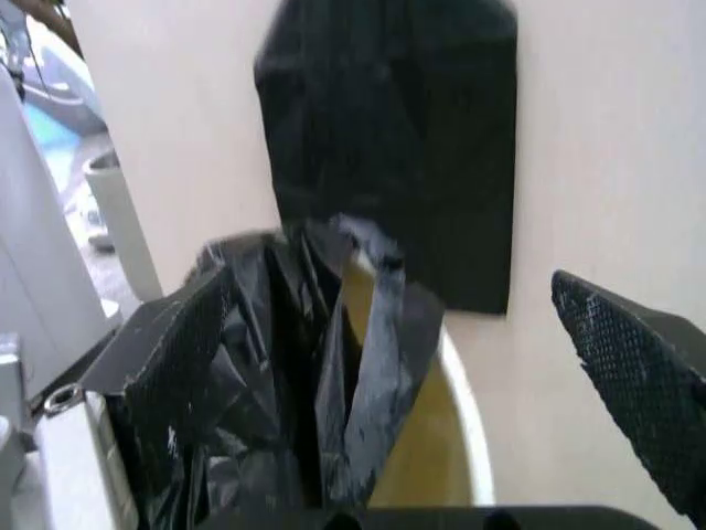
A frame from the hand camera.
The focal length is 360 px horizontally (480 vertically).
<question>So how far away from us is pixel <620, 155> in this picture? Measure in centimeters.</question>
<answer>34.4 cm</answer>
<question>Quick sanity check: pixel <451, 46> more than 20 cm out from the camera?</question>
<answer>yes</answer>
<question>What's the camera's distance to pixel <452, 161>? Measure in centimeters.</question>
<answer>39.0 cm</answer>
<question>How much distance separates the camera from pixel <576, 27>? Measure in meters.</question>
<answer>0.323 m</answer>
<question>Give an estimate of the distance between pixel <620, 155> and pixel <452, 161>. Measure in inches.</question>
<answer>6.2 in</answer>
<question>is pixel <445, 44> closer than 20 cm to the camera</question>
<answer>no</answer>
